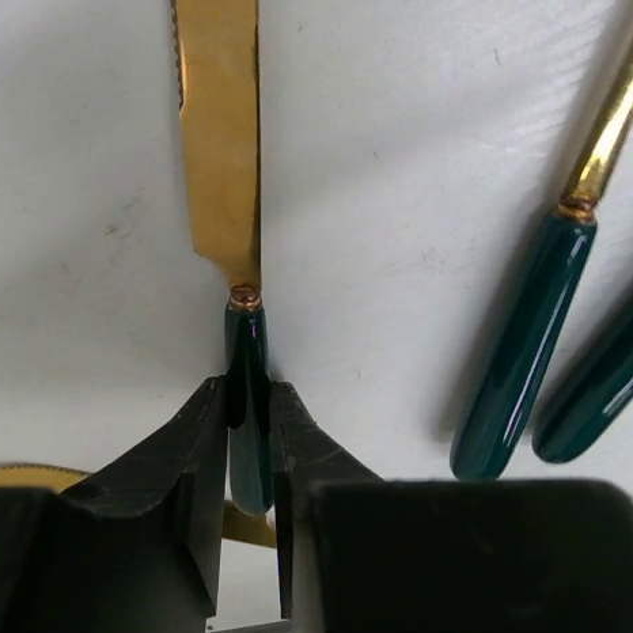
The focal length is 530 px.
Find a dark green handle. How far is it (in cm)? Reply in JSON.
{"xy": [484, 444], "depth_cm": 14.6}
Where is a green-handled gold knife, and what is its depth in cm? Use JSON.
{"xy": [215, 30], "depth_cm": 9.3}
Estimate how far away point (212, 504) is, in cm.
10.8
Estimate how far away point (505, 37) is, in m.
0.09
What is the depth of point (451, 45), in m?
0.09
